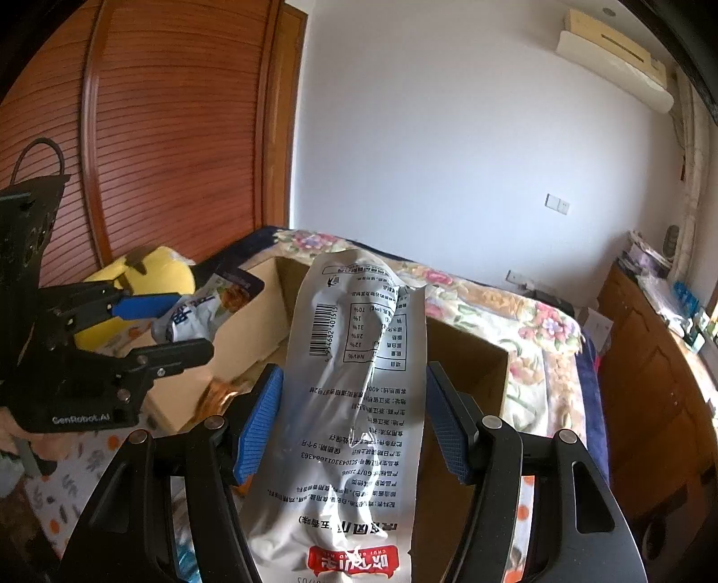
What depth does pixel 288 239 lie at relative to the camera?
1179mm

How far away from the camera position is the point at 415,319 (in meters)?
0.12

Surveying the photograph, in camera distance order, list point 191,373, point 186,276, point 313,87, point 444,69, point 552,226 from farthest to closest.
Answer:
point 313,87
point 552,226
point 444,69
point 186,276
point 191,373

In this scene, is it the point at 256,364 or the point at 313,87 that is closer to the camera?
the point at 256,364

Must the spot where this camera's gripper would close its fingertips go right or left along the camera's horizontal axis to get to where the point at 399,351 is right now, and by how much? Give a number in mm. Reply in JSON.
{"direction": "right", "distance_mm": 19}

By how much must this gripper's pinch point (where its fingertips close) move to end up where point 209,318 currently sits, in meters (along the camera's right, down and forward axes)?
(-0.092, -0.023, 0.031)

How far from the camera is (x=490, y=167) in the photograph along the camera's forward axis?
56.80 inches

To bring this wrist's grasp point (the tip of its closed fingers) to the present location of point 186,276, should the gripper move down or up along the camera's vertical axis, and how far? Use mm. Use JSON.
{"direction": "up", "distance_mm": 85}

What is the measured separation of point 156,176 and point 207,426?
86.5 centimetres

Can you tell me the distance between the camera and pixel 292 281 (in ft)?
1.16

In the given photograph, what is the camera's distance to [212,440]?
65 mm

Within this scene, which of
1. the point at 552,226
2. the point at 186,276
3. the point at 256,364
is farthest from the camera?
the point at 552,226

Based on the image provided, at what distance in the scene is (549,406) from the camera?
0.61 metres

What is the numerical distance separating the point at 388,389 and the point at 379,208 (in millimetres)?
1942

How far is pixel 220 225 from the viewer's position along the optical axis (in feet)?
3.10

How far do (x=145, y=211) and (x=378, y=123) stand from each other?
1559mm

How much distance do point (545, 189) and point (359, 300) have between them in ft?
6.05

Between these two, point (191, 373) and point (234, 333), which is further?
point (234, 333)

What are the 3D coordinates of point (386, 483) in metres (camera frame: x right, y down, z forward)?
(0.012, 0.066, 0.082)

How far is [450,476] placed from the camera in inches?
7.42

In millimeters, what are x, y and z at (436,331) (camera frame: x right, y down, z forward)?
(87, 35, 275)

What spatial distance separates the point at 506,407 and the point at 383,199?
1.61 m

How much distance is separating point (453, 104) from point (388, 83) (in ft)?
1.48

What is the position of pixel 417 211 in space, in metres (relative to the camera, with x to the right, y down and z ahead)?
(0.452, -0.592, 1.809)

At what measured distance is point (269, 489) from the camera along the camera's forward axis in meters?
0.08

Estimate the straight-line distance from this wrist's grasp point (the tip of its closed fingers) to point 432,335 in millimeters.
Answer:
172

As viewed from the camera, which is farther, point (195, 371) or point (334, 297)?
point (195, 371)
